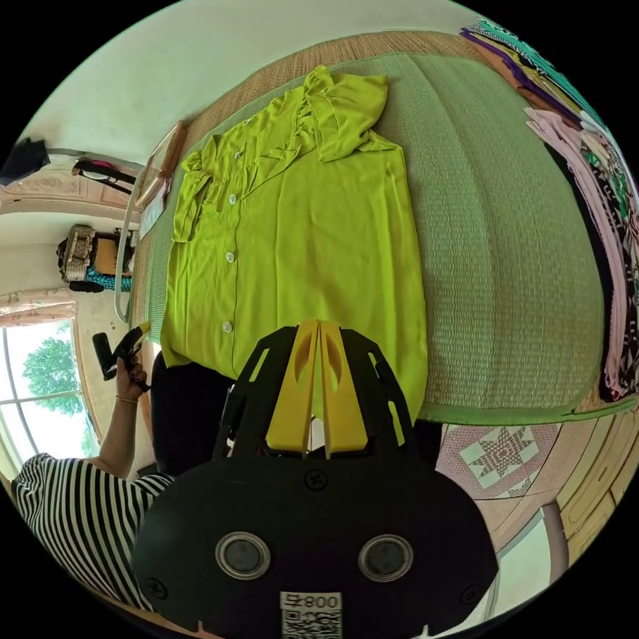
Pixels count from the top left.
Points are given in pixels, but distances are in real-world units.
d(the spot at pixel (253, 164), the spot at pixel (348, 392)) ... 0.45 m
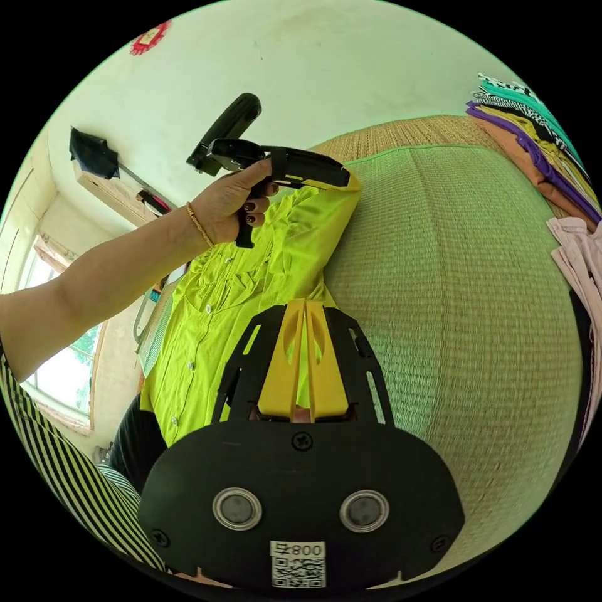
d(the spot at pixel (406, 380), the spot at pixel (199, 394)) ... 0.33 m
